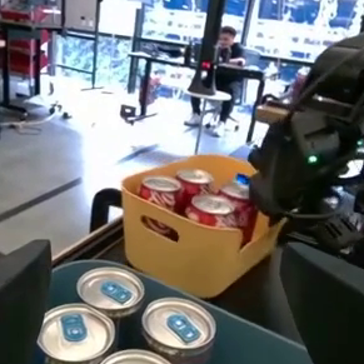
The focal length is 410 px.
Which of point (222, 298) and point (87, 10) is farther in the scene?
point (87, 10)

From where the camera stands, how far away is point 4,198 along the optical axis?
246.0cm

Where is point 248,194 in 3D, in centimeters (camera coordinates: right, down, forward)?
(8.8, 1.7, 56.9)

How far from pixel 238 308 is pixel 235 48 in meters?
3.570

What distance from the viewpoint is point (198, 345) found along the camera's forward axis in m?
0.275

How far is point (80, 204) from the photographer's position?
254.8 centimetres

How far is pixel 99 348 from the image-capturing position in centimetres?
25.2

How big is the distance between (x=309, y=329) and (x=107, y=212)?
64.6 cm

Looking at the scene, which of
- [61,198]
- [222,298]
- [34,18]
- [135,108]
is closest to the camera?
[222,298]

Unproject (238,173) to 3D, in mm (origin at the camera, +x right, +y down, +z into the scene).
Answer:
(91, -14, 694)

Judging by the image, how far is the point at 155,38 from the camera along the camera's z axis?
416.2 centimetres

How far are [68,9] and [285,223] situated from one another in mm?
4179

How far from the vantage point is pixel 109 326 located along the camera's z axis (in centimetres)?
27.2

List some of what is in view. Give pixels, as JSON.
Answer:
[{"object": "person", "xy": [224, 49]}]

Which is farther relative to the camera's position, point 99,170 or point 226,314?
point 99,170

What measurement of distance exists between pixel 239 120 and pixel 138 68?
1299mm

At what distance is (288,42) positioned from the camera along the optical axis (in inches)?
155.77

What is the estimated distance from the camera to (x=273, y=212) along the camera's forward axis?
49.3 cm
